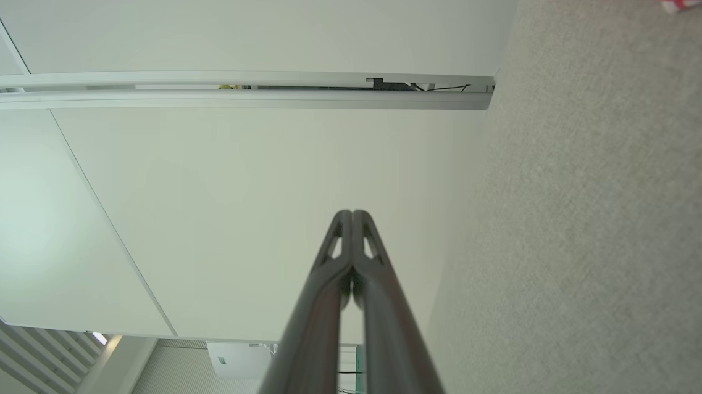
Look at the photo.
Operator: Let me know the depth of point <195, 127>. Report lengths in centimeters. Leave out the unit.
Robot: 71.1
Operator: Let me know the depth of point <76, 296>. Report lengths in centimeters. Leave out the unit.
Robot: 113.0
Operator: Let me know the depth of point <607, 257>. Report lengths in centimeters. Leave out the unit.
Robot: 15.8
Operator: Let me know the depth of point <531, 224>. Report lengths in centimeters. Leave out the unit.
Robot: 23.6
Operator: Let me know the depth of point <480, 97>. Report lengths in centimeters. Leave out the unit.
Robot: 64.8
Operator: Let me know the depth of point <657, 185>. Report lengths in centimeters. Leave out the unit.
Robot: 13.1
